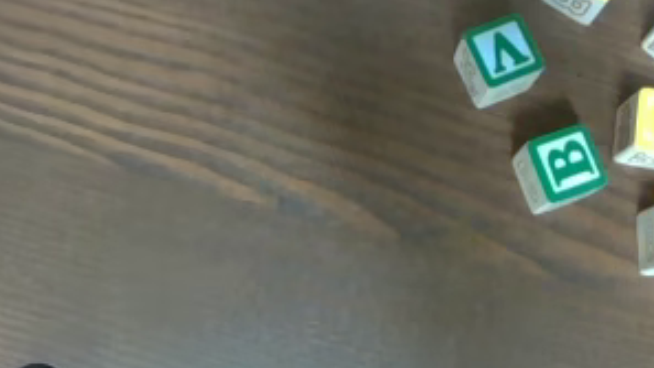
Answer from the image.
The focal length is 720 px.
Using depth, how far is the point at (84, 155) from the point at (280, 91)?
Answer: 9.6 cm
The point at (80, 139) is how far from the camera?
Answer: 35.1 cm
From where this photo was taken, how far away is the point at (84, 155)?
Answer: 34.9 cm
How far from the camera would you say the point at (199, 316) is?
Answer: 33.3 cm
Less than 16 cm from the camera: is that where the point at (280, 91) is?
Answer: no
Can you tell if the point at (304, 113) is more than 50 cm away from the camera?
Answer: no
